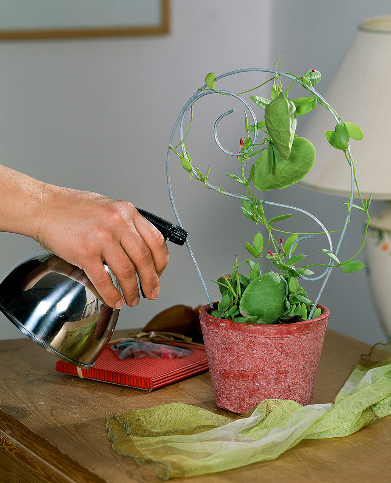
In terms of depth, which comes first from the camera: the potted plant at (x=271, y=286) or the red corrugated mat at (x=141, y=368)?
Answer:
the potted plant
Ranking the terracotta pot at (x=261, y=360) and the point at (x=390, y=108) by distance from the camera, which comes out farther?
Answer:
the point at (x=390, y=108)
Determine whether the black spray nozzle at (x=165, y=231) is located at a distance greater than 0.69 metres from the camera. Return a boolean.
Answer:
true
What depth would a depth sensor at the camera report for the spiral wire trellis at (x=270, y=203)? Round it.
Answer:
about 0.85 metres
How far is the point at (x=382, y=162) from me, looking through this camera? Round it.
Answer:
about 0.97 metres
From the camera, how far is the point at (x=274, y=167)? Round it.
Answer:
about 0.81 metres
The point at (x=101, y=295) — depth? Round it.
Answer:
about 0.86 metres
